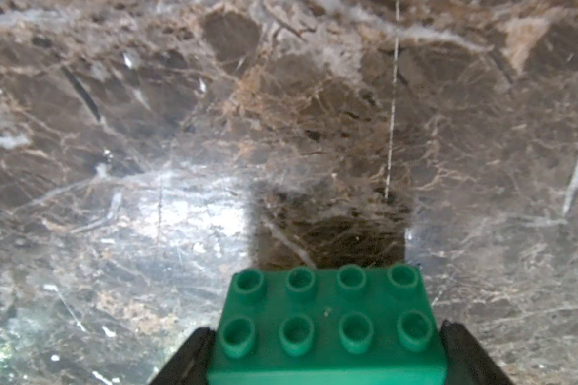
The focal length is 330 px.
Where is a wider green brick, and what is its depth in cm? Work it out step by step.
Location: (355, 352)
Endpoints: (217, 343), (438, 335)
Span in pixels = √((438 - 217)² + (343 - 335)²) = 221 px
Physical span ≈ 5.9 cm
Distance = focal length · physical span / span in pixels = 330 · 5.9 / 221 = 8.8 cm
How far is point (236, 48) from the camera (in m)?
0.096
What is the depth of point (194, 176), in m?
0.111
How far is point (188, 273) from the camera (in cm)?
12.5
